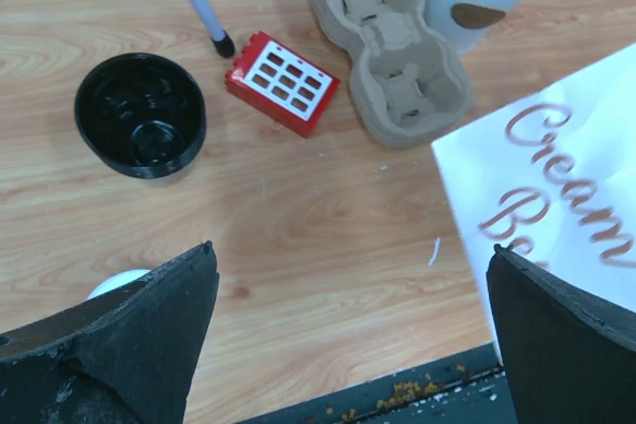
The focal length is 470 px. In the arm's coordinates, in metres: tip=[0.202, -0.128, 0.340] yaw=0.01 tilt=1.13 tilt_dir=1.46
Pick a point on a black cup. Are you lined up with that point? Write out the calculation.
Black cup: at (141, 114)
Spot straight below the gripper: (265, 290)
Gap right in the picture: about -0.120 m
Gap up in the picture: about 0.147 m
Picture right, in the arm's axes = (cos(yaw), sin(yaw)) = (cos(0.01), sin(0.01)) = (1.000, 0.010)
Picture up, in the arm's axes = (-sin(yaw), cos(yaw)) = (-0.010, 1.000)
Move = gap right * picture right + gap up * picture up = -0.120 * (1.000, 0.010) + 0.147 * (-0.010, 1.000) = (-0.121, 0.146) m
Goal = tip + move = (0.202, -0.128) + (-0.121, 0.146) = (0.081, 0.018) m
Length of the move = sqrt((-0.121)^2 + 0.146^2) = 0.190 m
Lined up (within 0.02 m)? 0.190 >= 0.02, so no
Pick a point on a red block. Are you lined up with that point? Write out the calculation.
Red block: at (275, 80)
Spot straight below the gripper: (265, 290)
Gap right in the picture: about -0.004 m
Gap up in the picture: about 0.203 m
Picture right, in the arm's axes = (cos(yaw), sin(yaw)) = (cos(0.01), sin(0.01)) = (1.000, 0.010)
Picture up, in the arm's axes = (-sin(yaw), cos(yaw)) = (-0.010, 1.000)
Move = gap right * picture right + gap up * picture up = -0.004 * (1.000, 0.010) + 0.203 * (-0.010, 1.000) = (-0.006, 0.203) m
Goal = tip + move = (0.202, -0.128) + (-0.006, 0.203) = (0.196, 0.075) m
Length of the move = sqrt((-0.006)^2 + 0.203^2) = 0.203 m
Lined up (within 0.02 m)? 0.203 >= 0.02, so no
